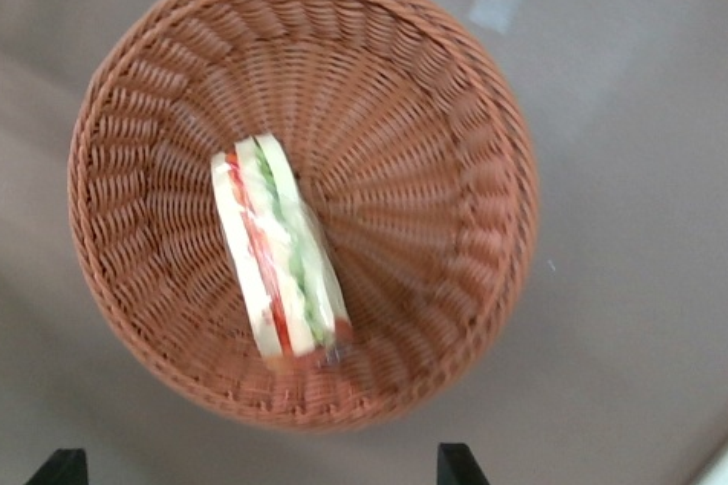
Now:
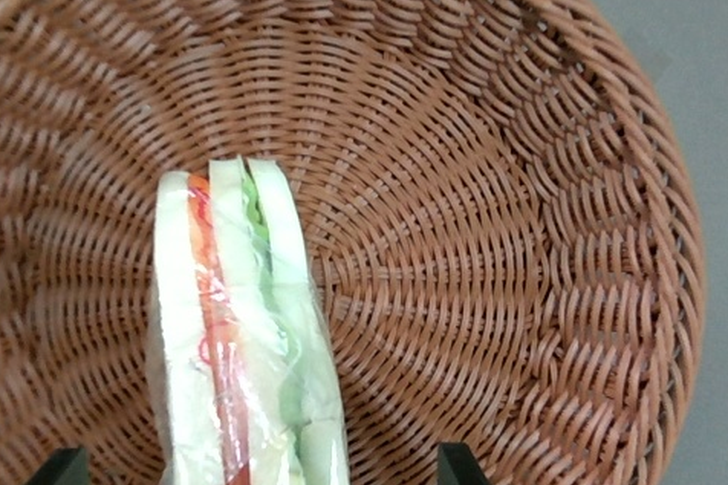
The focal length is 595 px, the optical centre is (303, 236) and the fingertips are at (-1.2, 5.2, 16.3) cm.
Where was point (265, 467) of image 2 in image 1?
[285, 294]
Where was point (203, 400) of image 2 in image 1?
[253, 271]
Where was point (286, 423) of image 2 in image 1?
[293, 274]
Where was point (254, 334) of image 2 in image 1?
[273, 236]
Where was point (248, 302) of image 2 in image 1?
[268, 220]
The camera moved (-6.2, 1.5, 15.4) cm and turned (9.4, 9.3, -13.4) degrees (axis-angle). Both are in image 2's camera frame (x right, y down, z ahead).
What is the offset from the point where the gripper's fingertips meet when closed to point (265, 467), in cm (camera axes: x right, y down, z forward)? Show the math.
Same point in image 1: (285, 294)
Lens distortion: small
Without the rotation = (285, 294) rotated by (-9.4, -9.3, 13.4) degrees = (160, 379)
Disparity in x = 160 - 265 = -105 px
Pixels from centre = 160 - 303 = -143 px
Depth = (focal length * move right - pixels from centre * move ahead) / disparity = (595 * (-6.2) - (-143) * 15.4) / (-105) = (-3689 - (-2202.2)) / (-105) = -1486.8 / (-105) = 14.2 cm
Right of the camera = (x - centre x) * depth / focal length = (265 - 303) * 14.2 / 595 = -0.9 cm
Down from the camera = (y - centre y) * depth / focal length = (467 - 236) * 14.2 / 595 = 5.5 cm
Offset = (right, down, depth) - fingertips = (-0.9, 5.5, 14.2) - (-1.2, 5.2, 16.3) = (0.3, 0.3, -2.1) cm
Between the fingers? yes
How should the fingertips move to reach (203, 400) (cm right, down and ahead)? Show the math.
Same point in image 1: (253, 271)
Lens distortion: small
Without the rotation = (253, 271) rotated by (-9.4, -9.3, 13.4) degrees = (133, 348)
Disparity in x = 133 - 203 = -70 px
Pixels from centre = 133 - 303 = -170 px
Depth = (focal length * move right - pixels from centre * move ahead) / disparity = (595 * (-6.2) - (-170) * 15.4) / (-70) = (-3689 - (-2618)) / (-70) = -1071 / (-70) = 15.3 cm
Right of the camera = (x - centre x) * depth / focal length = (203 - 303) * 15.3 / 595 = -2.6 cm
Down from the camera = (y - centre y) * depth / focal length = (400 - 236) * 15.3 / 595 = 4.2 cm
Offset = (right, down, depth) - fingertips = (-2.6, 4.2, 15.3) - (-1.2, 5.2, 16.3) = (-1.4, -1.0, -1.0) cm
Between the fingers? maybe
